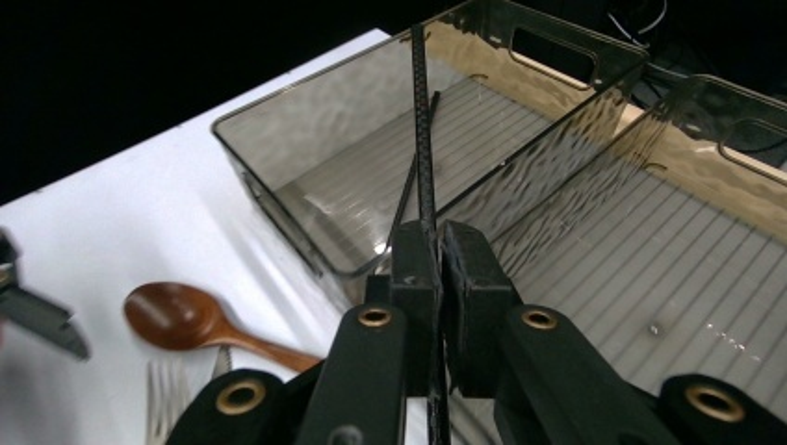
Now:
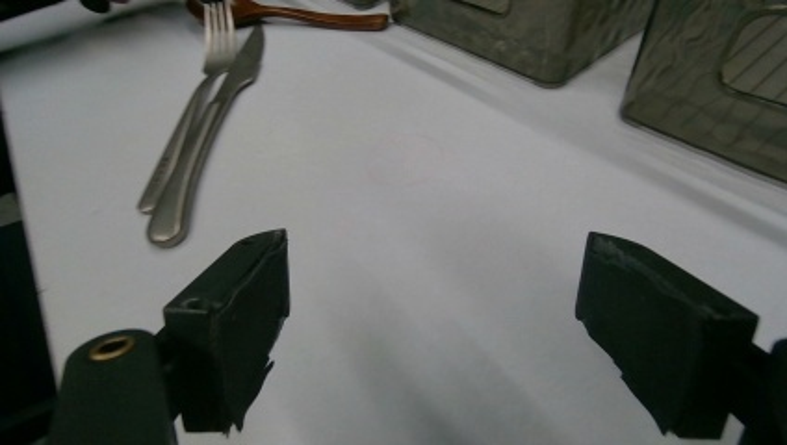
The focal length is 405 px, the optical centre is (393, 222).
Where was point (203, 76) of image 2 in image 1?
out of view
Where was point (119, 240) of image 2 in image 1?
out of view
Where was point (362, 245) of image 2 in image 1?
out of view
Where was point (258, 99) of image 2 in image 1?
out of view
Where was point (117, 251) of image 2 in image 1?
out of view
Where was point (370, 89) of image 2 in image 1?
out of view
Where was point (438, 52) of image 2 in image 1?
out of view
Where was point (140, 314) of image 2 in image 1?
out of view
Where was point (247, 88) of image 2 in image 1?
out of view
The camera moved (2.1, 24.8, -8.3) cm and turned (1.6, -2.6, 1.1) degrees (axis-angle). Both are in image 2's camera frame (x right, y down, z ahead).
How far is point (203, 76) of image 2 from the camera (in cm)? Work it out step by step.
In image 1: out of view, so can't triangulate
Depth by eye ≈ 28.9 cm
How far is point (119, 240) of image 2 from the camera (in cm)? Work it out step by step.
In image 1: out of view, so can't triangulate
Depth by eye ≈ 19.4 cm
